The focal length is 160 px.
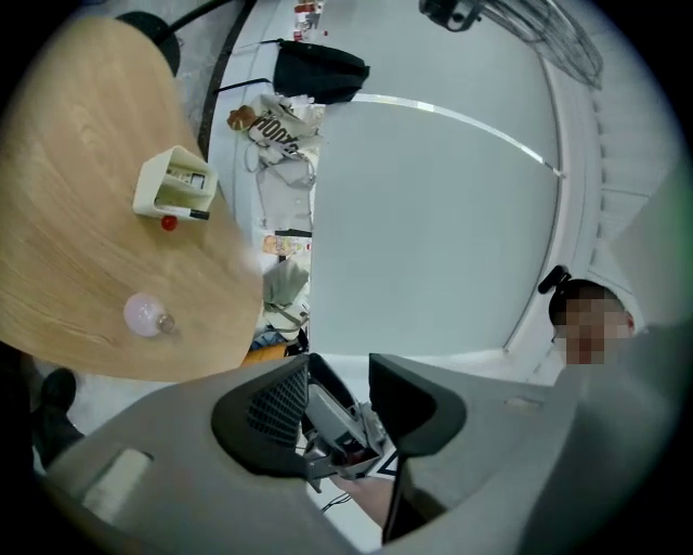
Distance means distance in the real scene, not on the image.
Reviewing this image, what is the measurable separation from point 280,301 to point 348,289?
0.42m

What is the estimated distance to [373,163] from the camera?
0.81 m

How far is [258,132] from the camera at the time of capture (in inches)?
21.37

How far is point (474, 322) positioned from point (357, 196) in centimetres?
132.1

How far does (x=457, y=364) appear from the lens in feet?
3.82

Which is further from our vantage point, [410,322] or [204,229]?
[410,322]

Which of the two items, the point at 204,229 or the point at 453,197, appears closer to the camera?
the point at 204,229

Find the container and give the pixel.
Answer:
(173, 184)

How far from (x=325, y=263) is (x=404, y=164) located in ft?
2.48

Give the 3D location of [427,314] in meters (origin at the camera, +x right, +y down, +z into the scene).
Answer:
(0.599, 0.289, 1.085)

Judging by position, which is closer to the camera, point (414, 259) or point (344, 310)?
point (414, 259)

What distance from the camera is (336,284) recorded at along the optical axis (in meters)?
1.04

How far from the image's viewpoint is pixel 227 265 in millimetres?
482

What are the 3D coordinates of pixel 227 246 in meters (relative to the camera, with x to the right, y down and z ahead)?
(-0.387, -0.094, 0.474)

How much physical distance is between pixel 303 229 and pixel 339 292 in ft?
1.48

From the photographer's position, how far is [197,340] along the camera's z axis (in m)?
0.35

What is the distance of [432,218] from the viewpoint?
0.88m

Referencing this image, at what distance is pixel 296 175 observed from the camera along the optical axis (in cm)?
67.6
